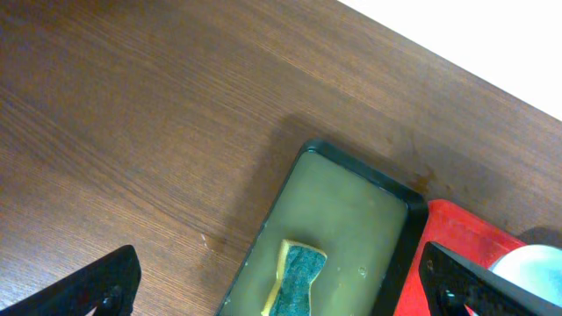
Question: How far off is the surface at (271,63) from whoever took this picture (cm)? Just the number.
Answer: 42.2

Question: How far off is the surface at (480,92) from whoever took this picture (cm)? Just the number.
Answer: 47.8

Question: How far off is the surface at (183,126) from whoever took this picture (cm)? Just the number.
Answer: 37.9

